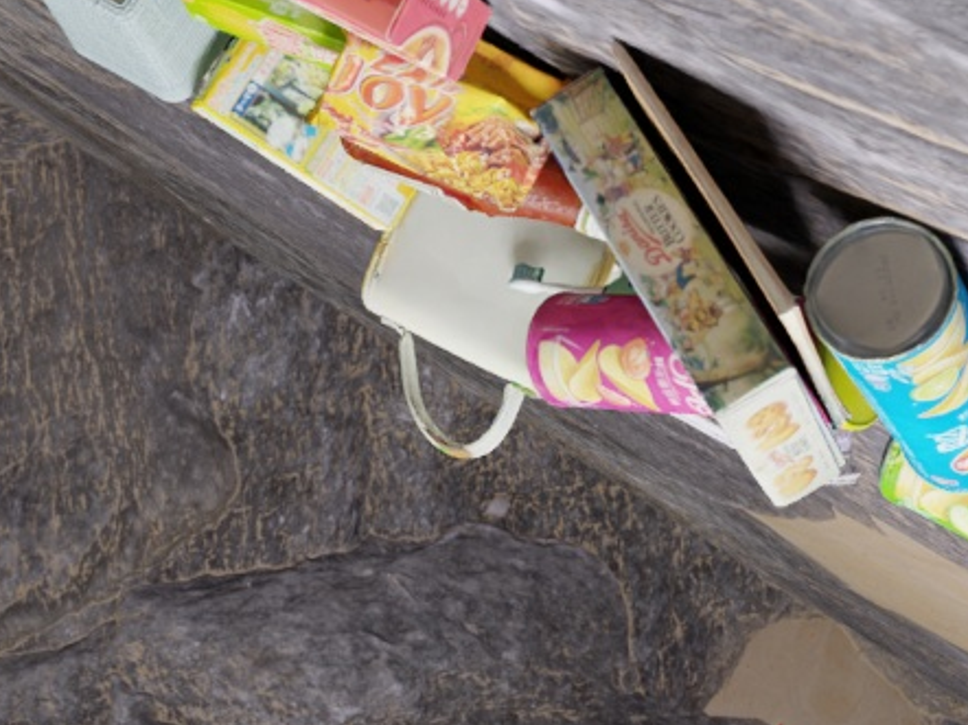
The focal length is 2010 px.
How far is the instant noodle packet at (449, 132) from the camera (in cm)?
102.5
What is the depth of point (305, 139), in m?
1.182
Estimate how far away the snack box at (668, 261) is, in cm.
98.5
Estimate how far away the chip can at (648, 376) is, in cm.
113.2
